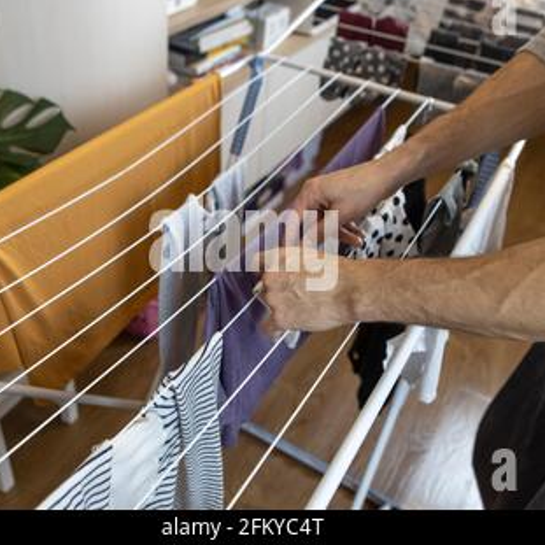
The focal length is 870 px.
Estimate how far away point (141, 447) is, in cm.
95.6
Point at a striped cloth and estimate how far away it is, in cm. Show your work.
Location: (158, 449)
Opposite edges: (39, 509), (221, 353)
Span in pixels = sqrt((221 - 39)^2 + (509 - 353)^2) = 240 px
True span ≈ 27.1 cm
Depth = focal length * true span / span in pixels = 870 * 27.1 / 240 = 98.2 cm
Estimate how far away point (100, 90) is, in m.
1.746
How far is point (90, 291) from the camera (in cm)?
135.9
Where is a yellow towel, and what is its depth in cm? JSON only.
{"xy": [69, 233], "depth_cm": 126.5}
